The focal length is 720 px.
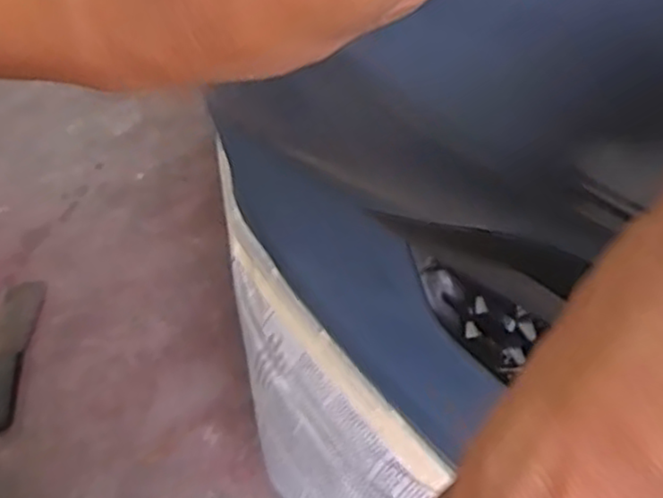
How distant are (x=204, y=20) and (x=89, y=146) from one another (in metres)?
0.984

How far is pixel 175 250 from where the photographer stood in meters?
0.932

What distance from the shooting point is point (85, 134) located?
1116 millimetres

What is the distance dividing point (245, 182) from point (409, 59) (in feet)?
1.247

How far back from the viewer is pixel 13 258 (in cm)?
94.8

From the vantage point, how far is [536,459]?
16.5cm

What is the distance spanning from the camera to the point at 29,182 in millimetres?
1038

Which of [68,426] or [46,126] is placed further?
[46,126]

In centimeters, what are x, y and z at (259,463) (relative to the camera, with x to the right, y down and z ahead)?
(-7.4, 21.9, 73.1)

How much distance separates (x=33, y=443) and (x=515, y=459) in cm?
75.7

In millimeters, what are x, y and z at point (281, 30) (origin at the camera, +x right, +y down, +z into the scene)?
(-13, -57, 187)

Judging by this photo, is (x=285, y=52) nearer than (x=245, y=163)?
Yes

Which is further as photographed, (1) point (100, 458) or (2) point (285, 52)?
(1) point (100, 458)

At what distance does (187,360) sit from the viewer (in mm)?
826

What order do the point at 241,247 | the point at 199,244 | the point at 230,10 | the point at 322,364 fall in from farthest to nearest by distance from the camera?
the point at 199,244 → the point at 241,247 → the point at 322,364 → the point at 230,10

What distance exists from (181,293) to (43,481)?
0.265m

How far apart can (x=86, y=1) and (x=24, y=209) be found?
0.900m

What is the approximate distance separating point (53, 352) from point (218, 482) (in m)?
0.277

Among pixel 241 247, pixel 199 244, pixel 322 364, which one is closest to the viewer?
pixel 322 364

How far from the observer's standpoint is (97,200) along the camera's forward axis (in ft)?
3.279

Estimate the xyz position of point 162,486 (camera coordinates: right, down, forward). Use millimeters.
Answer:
(-178, 250, 746)

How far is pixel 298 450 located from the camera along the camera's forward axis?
1.919 ft

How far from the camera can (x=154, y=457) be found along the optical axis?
30.20 inches
